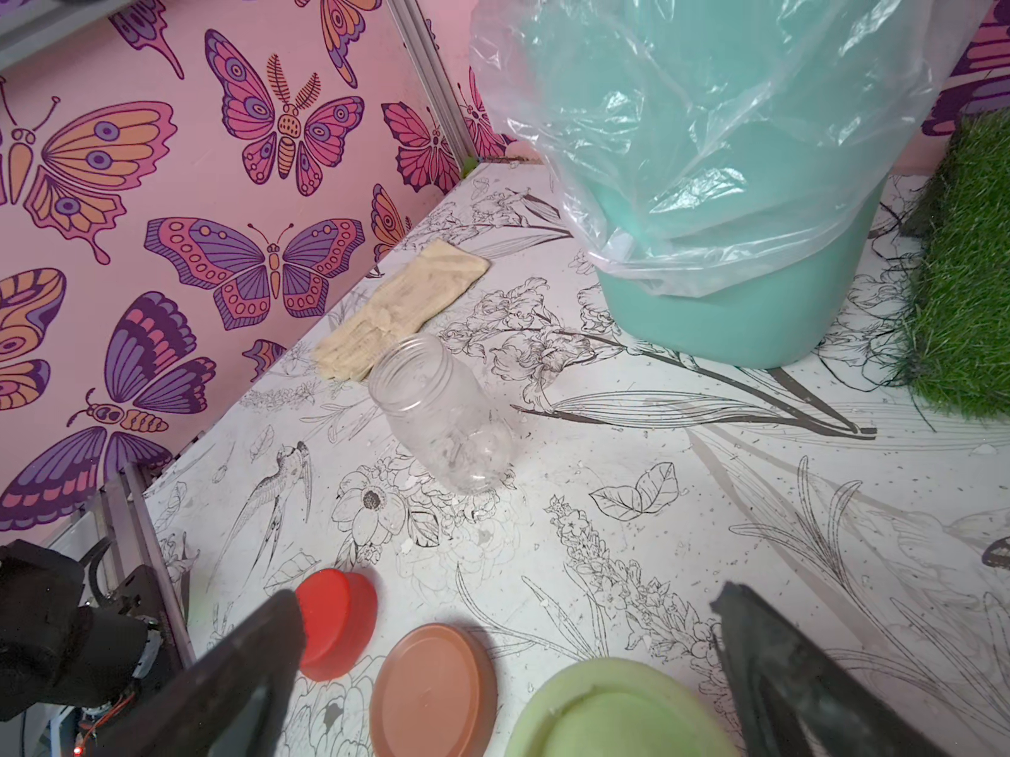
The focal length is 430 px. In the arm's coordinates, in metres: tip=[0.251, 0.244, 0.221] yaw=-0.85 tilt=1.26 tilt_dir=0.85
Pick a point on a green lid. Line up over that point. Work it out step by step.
Green lid: at (610, 708)
Spot straight below the gripper: (592, 684)
Gap right in the picture ≈ 0.005 m
Gap up in the picture ≈ -0.005 m
Picture right, in the arm's axes = (cos(yaw), sin(yaw)) = (cos(-0.85), sin(-0.85)) = (0.660, -0.751)
Picture up, in the arm's axes = (-sin(yaw), cos(yaw)) = (0.751, 0.660)
Move = gap right × picture right + gap up × picture up = 0.005 × (0.660, -0.751) + (-0.005) × (0.751, 0.660) = (0.000, -0.007) m
Goal = tip + move = (0.251, 0.244) + (0.000, -0.007) = (0.251, 0.237) m
Distance to move = √(0.000² + (-0.007)²) = 0.007 m
Lined up already (within 0.02 m)? 0.007 < 0.02, so yes
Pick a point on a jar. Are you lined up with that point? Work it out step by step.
Jar: at (445, 419)
Spot straight below the gripper: (592, 684)
Gap right in the picture ≈ -0.092 m
Gap up in the picture ≈ 0.156 m
Picture right, in the arm's axes = (cos(yaw), sin(yaw)) = (cos(-0.85), sin(-0.85)) = (0.660, -0.751)
Picture up, in the arm's axes = (-sin(yaw), cos(yaw)) = (0.751, 0.660)
Move = gap right × picture right + gap up × picture up = -0.092 × (0.660, -0.751) + 0.156 × (0.751, 0.660) = (0.056, 0.172) m
Goal = tip + move = (0.251, 0.244) + (0.056, 0.172) = (0.307, 0.416) m
Distance to move = √(0.056² + 0.172²) = 0.181 m
Lined up (within 0.02 m)? 0.181 ≥ 0.02, so no
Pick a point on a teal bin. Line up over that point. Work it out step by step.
Teal bin: at (757, 324)
Spot straight below the gripper: (592, 684)
Gap right in the picture ≈ 0.129 m
Gap up in the picture ≈ 0.202 m
Picture right, in the arm's axes = (cos(yaw), sin(yaw)) = (cos(-0.85), sin(-0.85)) = (0.660, -0.751)
Picture up, in the arm's axes = (-sin(yaw), cos(yaw)) = (0.751, 0.660)
Move = gap right × picture right + gap up × picture up = 0.129 × (0.660, -0.751) + 0.202 × (0.751, 0.660) = (0.237, 0.036) m
Goal = tip + move = (0.251, 0.244) + (0.237, 0.036) = (0.488, 0.280) m
Distance to move = √(0.237² + 0.036²) = 0.240 m
Lined up already (within 0.02 m)? 0.240 ≥ 0.02, so no
